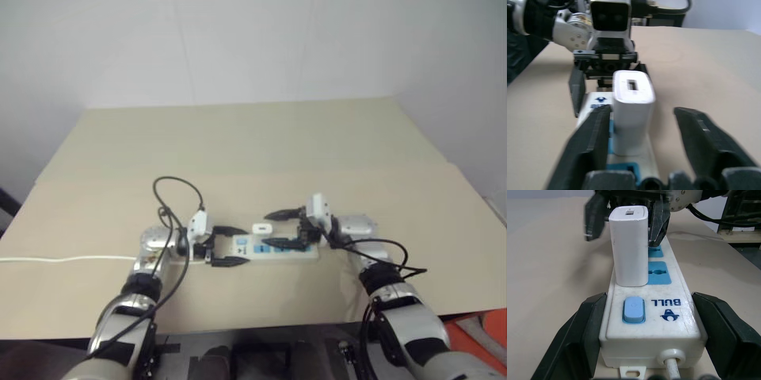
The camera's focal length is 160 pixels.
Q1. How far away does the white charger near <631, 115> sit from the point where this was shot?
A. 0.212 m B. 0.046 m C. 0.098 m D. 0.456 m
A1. C

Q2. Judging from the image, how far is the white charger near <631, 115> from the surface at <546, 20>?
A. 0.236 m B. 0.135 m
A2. A

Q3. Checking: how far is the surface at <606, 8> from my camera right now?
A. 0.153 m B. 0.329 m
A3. A

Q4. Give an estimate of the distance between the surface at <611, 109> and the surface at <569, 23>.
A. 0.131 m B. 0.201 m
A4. B

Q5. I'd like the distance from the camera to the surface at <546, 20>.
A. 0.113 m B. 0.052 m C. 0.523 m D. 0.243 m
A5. D

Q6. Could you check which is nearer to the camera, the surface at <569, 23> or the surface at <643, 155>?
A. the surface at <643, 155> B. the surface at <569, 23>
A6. A

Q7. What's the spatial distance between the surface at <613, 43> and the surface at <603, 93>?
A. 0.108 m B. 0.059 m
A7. B

